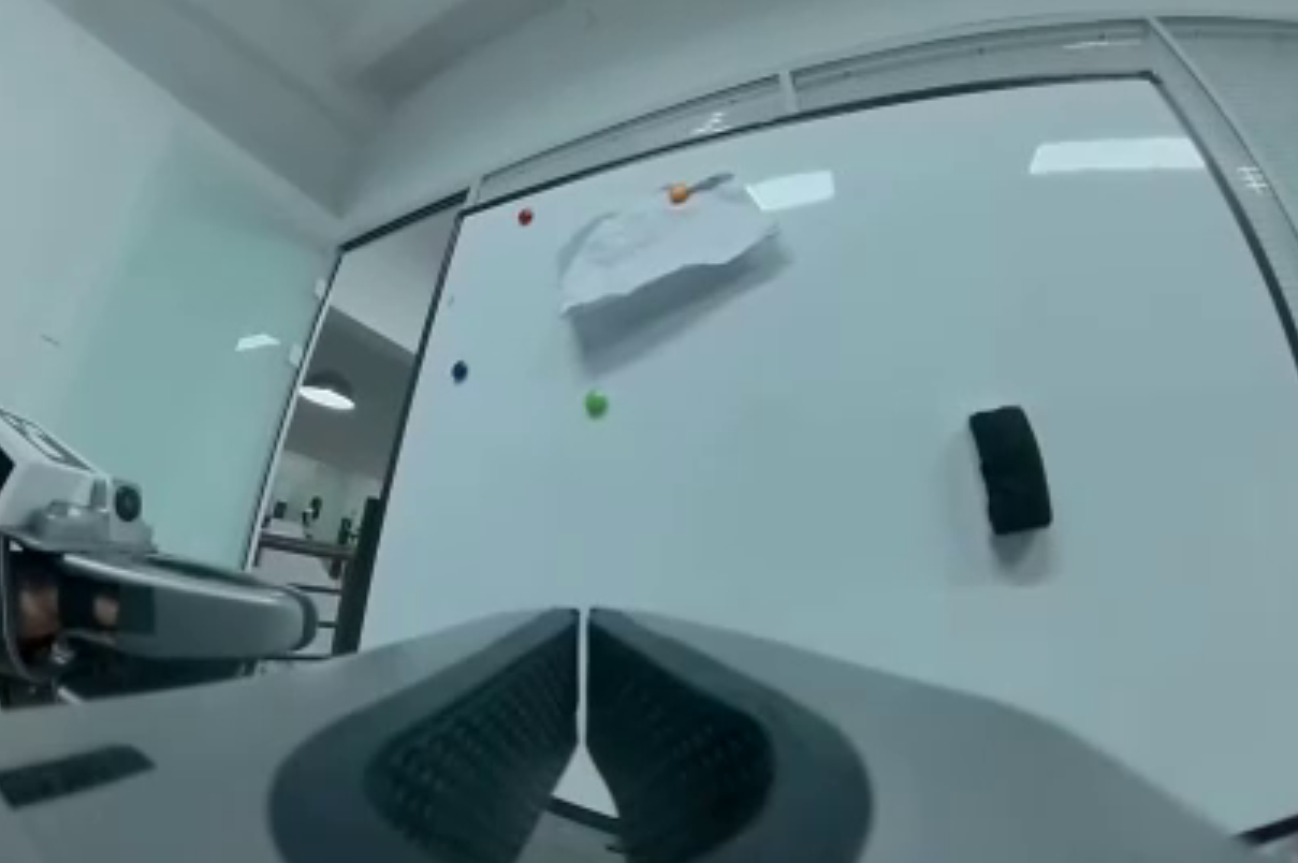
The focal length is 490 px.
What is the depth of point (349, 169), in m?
2.147
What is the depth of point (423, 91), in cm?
220.5
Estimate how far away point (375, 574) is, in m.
0.634
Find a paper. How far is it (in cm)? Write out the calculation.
Pixel: (658, 239)
Edges: (560, 271), (754, 210)
Apparent span = √((754 - 560)² + (271 - 210)²) = 203 px
Real span ≈ 27.5 cm
Depth = focal length · real span / apparent span = 490 · 27.5 / 203 = 66.4 cm
